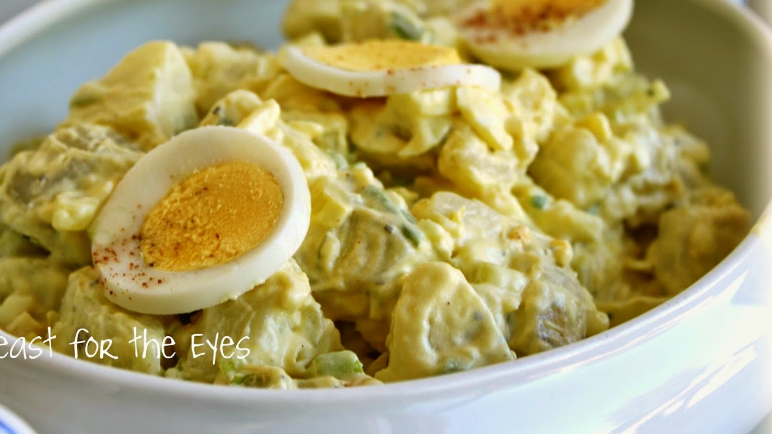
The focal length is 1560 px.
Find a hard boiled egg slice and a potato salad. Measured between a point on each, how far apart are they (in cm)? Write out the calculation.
Hard boiled egg slice: at (199, 220), depth ≈ 32.4 cm
Potato salad: at (355, 189), depth ≈ 34.0 cm
Gap in the image plane ≈ 3.4 cm
Depth gap = 34.0 − 32.4 = 1.6 cm
Distance = √(gap in the image plane² + depth gap²) = √(3.4² + 1.6²) = 3.8 cm
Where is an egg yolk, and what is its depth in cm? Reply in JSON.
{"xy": [383, 54], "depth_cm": 37.3}
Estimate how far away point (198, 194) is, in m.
0.33
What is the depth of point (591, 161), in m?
0.37
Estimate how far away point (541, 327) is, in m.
0.33
